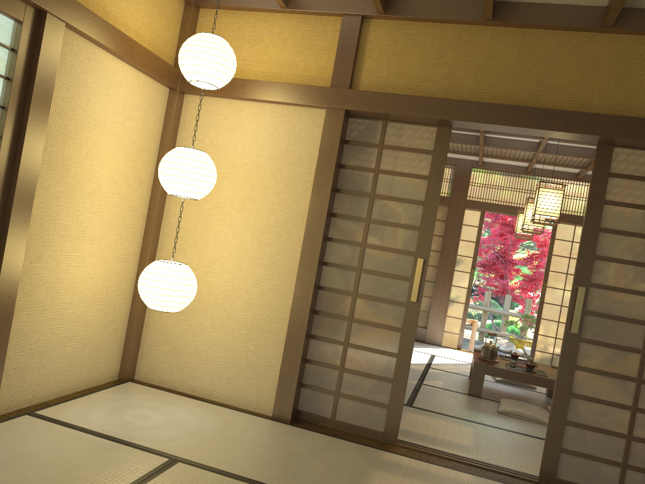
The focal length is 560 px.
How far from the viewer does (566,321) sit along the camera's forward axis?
362 centimetres

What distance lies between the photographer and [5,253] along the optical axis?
2955 millimetres

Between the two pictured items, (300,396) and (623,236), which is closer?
(623,236)

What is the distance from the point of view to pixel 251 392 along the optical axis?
4040 mm

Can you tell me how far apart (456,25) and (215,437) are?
310 cm

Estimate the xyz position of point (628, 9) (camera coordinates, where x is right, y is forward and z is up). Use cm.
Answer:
(189, 344, 143)

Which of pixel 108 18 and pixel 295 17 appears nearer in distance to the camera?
pixel 108 18

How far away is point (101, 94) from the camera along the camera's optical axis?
3.52 meters

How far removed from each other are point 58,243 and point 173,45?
1.75 m

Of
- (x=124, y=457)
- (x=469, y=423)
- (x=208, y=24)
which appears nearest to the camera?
(x=124, y=457)

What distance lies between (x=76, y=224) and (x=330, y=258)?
1.71 metres

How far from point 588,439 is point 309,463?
1801mm

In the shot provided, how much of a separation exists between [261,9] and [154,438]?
3.03 m

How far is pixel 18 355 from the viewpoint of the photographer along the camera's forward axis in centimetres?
323

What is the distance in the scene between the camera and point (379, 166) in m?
4.01

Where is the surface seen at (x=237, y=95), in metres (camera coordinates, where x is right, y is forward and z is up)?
(-0.63, 4.11, 1.08)

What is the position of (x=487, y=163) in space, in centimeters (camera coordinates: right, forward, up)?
(260, 878, 123)

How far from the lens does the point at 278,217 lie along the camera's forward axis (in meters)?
4.05

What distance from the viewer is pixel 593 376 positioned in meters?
3.57

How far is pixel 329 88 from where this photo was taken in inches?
155

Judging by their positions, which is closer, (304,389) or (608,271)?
(608,271)

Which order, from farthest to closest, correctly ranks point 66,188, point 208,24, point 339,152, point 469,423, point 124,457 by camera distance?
1. point 469,423
2. point 208,24
3. point 339,152
4. point 66,188
5. point 124,457

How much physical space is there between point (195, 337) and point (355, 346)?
1202mm
